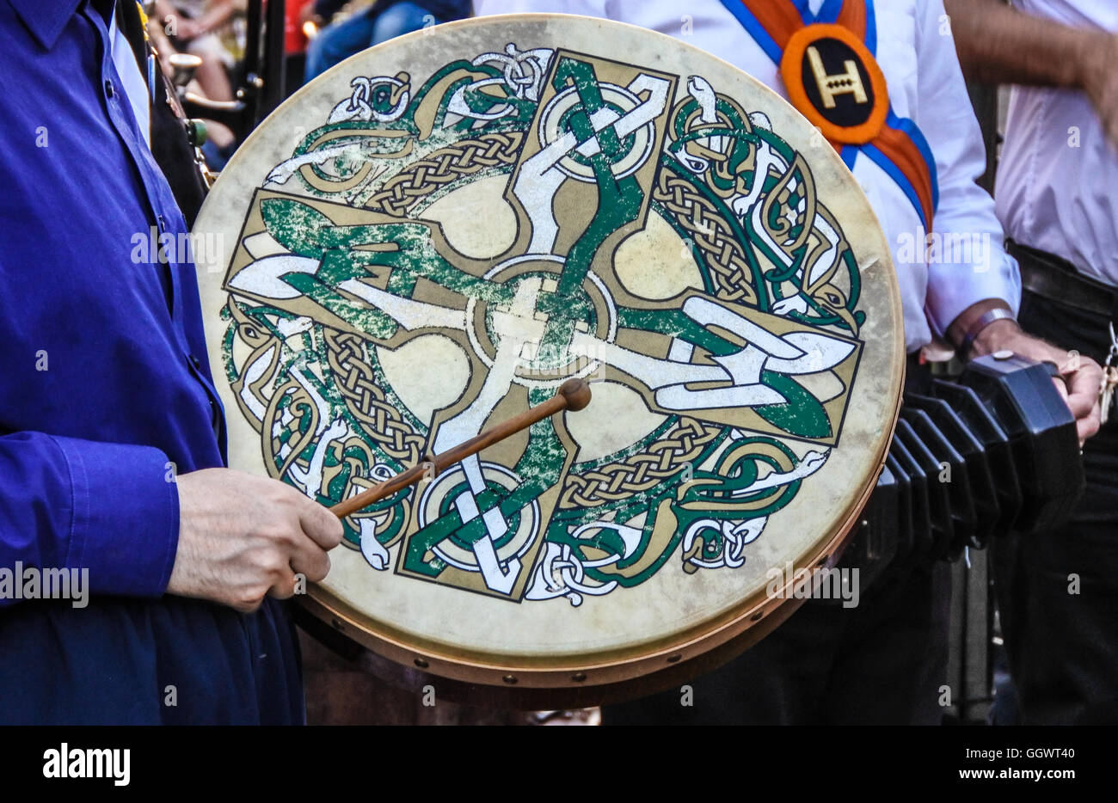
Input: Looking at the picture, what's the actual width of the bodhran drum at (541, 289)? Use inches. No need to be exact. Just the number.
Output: 18
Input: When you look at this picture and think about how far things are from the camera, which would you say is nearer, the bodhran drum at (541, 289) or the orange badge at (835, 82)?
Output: bodhran drum
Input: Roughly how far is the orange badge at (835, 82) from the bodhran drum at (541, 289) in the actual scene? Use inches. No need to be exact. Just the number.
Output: 13
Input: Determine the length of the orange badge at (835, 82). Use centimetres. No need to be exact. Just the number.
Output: 10
